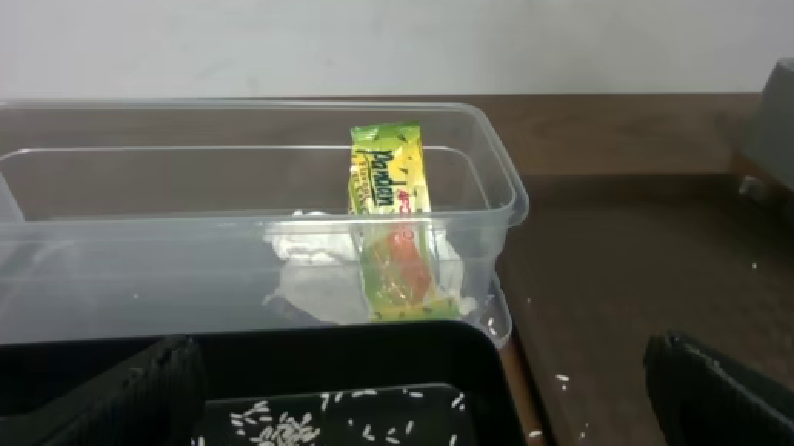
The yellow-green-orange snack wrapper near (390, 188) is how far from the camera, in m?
0.32 m
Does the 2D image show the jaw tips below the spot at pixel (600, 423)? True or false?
False
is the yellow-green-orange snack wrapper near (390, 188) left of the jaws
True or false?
True
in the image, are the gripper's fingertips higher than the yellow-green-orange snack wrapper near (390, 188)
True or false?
False
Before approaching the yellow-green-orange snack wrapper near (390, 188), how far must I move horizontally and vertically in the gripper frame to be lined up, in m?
0.02 m to the left; 0.07 m down
